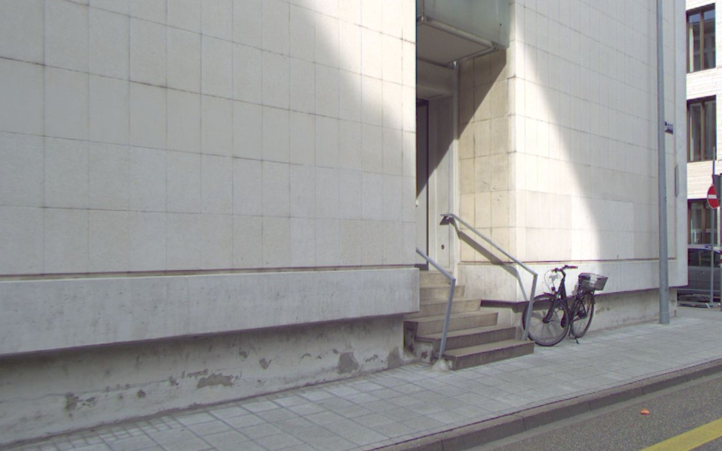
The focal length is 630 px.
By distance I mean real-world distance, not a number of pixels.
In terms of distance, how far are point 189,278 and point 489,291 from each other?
4757 mm

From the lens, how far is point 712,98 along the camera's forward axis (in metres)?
26.1

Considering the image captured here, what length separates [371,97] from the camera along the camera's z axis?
6.91 meters

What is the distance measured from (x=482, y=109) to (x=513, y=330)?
10.2 ft

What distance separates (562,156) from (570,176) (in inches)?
13.2

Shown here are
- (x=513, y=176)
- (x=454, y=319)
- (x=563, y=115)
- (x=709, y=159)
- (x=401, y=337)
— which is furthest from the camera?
(x=709, y=159)

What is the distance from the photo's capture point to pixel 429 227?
32.2 feet

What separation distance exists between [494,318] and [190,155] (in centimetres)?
475

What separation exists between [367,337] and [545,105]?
446 centimetres

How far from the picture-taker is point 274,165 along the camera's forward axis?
6.16 meters

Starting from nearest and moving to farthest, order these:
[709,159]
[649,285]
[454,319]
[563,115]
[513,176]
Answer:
[454,319]
[513,176]
[563,115]
[649,285]
[709,159]

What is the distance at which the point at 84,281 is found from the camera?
16.4 feet

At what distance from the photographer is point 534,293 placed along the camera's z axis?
8666 mm

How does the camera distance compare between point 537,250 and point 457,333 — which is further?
point 537,250

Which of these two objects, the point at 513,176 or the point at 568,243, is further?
the point at 568,243

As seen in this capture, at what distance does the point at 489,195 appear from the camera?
9024 mm

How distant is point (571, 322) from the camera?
9564 millimetres

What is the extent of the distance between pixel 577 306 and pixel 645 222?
3029mm

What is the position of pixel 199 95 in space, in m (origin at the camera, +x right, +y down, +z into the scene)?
(-1.39, -1.09, 5.66)

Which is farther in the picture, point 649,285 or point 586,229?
point 649,285

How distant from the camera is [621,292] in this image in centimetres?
1073

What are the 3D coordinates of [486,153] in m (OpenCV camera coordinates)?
(1.83, -1.00, 9.06)

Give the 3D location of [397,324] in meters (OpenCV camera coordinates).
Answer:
(0.44, 1.11, 7.28)
